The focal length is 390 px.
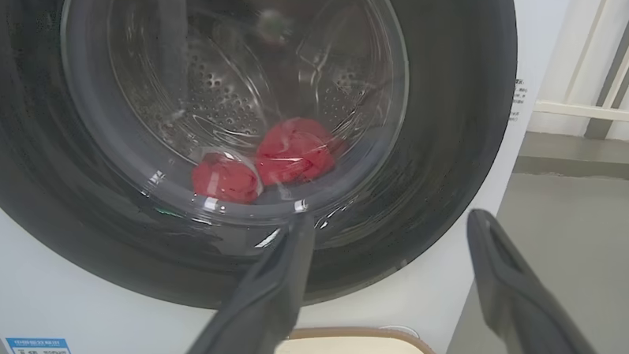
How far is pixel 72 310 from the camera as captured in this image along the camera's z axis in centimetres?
49.9

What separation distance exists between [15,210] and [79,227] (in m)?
0.051

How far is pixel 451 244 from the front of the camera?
466 mm

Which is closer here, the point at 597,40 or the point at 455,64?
the point at 455,64

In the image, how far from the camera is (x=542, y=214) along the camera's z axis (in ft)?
3.482

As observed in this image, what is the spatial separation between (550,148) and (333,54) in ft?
4.108

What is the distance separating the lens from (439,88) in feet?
1.086

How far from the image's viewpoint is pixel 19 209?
0.389m

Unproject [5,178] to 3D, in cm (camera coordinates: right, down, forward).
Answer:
(-26.1, 0.2, 37.6)

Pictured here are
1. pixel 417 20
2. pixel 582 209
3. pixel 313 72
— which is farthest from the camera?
pixel 582 209

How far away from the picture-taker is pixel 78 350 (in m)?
0.536

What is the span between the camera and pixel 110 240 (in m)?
0.412

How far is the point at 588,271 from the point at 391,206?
0.767 metres

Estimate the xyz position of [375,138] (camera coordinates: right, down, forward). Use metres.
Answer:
(0.067, -0.042, 0.421)

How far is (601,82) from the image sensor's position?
1.292 m

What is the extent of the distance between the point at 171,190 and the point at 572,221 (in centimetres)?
109.1

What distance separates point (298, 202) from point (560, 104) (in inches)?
51.18

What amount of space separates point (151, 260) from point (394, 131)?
0.280 metres

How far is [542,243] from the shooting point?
3.075 feet

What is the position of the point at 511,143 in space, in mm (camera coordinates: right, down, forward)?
(217, -38, 397)

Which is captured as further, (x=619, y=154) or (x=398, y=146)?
(x=619, y=154)

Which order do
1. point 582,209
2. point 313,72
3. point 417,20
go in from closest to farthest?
1. point 417,20
2. point 313,72
3. point 582,209

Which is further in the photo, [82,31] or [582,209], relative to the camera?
[582,209]
